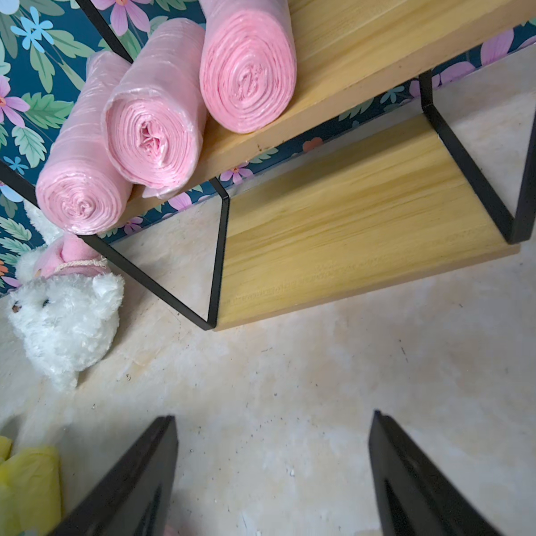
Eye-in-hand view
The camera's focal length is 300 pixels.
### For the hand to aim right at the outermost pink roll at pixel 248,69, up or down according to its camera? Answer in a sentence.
To point right at the outermost pink roll at pixel 248,69, the image-frame shift for the gripper is up.

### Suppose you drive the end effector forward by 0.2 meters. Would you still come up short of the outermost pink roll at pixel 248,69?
no

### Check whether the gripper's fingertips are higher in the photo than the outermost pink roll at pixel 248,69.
No.

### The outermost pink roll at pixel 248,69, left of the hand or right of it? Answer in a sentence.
Relative to my fingers, the outermost pink roll at pixel 248,69 is on my left.

